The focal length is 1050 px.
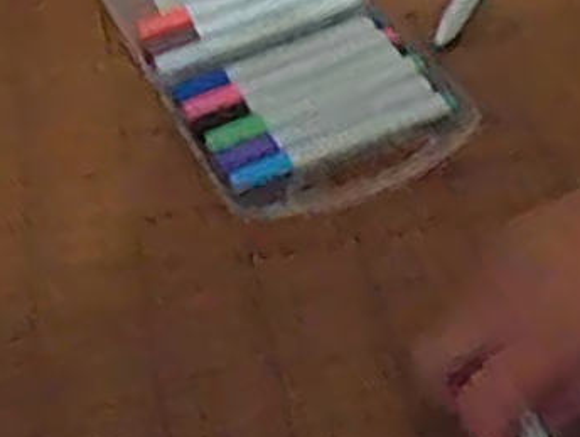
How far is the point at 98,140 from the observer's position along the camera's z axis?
0.55 metres

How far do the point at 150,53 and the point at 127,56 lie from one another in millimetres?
14

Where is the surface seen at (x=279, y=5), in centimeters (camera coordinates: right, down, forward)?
(-0.6, -12.6, 61.7)

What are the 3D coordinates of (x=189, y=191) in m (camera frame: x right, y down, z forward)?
(-0.051, -0.014, 0.531)

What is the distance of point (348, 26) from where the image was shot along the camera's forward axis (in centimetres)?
60.7

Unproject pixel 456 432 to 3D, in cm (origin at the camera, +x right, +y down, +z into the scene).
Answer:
(6.8, 8.8, 44.7)

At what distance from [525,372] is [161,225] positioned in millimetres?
190

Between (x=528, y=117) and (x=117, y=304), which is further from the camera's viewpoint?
(x=528, y=117)

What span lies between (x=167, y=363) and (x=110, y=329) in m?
0.03

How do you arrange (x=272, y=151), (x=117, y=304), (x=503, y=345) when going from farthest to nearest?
(x=272, y=151)
(x=117, y=304)
(x=503, y=345)

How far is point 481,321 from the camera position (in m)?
0.44

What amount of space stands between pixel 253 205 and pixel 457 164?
10.4 centimetres

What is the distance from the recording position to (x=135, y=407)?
18.11 inches

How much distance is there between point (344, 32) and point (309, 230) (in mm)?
146

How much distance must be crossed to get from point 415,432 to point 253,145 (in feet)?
0.57

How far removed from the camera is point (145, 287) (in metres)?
0.50

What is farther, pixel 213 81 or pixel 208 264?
pixel 213 81

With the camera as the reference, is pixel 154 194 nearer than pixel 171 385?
No

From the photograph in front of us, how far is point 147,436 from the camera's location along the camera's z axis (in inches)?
17.77

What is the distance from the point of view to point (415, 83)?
0.57m

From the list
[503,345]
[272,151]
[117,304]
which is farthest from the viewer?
[272,151]

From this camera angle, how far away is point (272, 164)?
537 mm

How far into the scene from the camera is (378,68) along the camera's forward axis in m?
0.58
